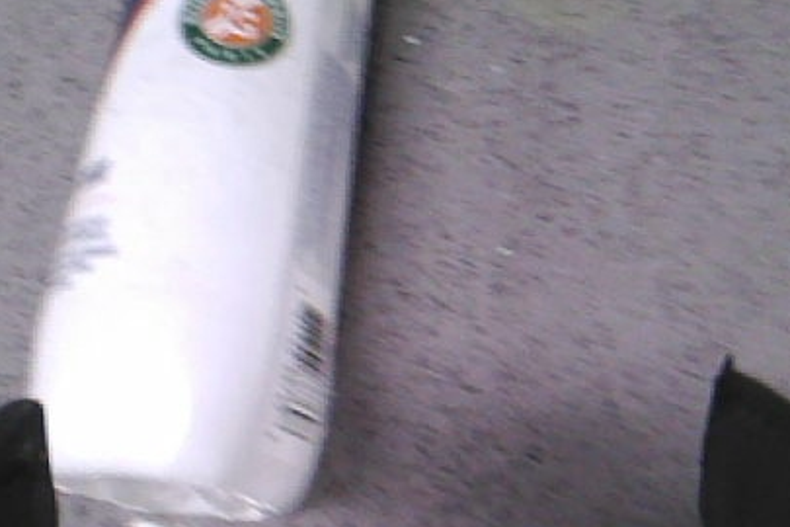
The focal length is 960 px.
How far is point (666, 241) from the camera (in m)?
0.297
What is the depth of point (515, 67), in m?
0.329
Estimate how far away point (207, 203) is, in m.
0.232
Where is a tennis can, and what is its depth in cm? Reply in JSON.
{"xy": [192, 303], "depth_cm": 22.2}
